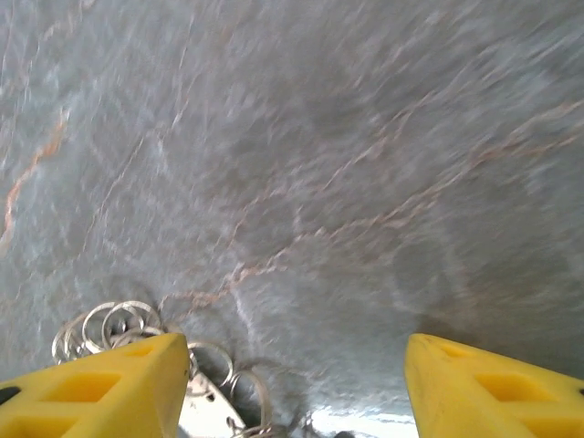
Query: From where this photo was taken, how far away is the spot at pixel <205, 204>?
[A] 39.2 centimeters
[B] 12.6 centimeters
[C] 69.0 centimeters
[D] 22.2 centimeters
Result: [B] 12.6 centimeters
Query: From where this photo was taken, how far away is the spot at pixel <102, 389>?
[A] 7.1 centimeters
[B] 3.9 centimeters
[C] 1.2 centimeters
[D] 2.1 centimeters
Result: [A] 7.1 centimeters
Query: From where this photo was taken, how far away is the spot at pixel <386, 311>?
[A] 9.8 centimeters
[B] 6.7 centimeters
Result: [A] 9.8 centimeters
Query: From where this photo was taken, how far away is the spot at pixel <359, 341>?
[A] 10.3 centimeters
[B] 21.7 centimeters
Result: [A] 10.3 centimeters
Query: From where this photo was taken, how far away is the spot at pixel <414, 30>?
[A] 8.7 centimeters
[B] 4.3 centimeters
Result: [A] 8.7 centimeters
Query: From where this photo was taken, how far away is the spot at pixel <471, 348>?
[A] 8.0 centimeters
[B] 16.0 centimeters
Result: [A] 8.0 centimeters
